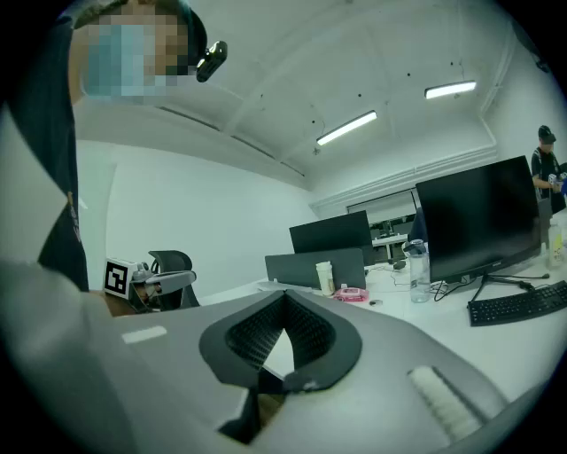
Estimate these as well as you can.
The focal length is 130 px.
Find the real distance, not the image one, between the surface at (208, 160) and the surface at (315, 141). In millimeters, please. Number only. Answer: 2518
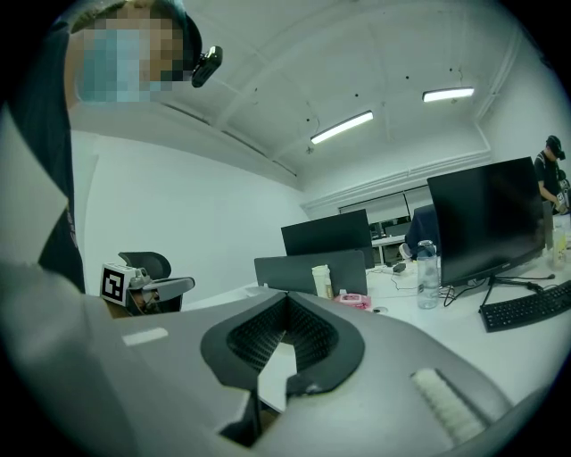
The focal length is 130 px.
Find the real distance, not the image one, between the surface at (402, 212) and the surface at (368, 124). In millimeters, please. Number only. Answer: 2234
